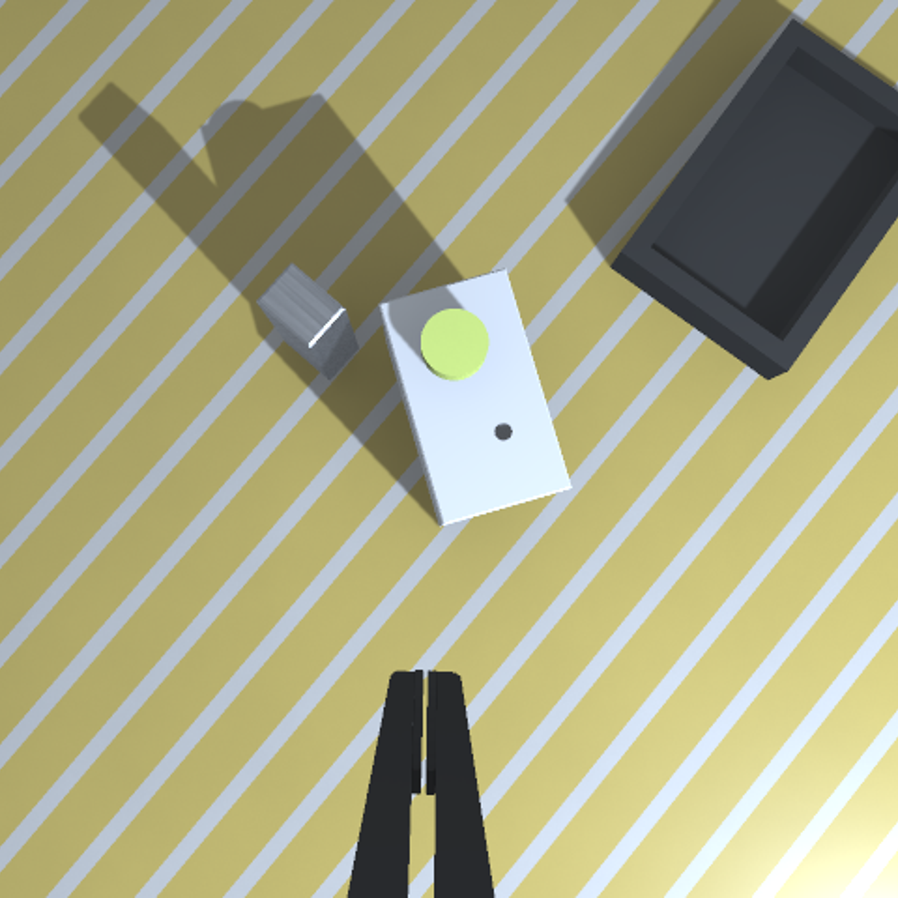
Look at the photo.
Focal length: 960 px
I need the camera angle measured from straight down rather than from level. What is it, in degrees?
5

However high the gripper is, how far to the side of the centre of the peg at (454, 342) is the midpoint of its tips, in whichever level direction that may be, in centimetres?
7.3

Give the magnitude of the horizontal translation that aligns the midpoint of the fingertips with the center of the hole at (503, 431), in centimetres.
5.5

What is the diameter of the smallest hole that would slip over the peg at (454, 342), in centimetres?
1.7

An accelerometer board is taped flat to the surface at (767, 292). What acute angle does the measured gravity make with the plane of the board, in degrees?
90

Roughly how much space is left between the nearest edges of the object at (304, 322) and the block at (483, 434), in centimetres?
0.9

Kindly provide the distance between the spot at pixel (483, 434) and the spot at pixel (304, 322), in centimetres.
5.5

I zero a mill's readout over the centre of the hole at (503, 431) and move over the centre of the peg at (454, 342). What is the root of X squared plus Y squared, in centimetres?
2.5

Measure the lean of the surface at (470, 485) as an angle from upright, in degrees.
90

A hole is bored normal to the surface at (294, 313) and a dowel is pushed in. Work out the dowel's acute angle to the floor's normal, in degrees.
1

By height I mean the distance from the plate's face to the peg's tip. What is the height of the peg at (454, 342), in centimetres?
0.8

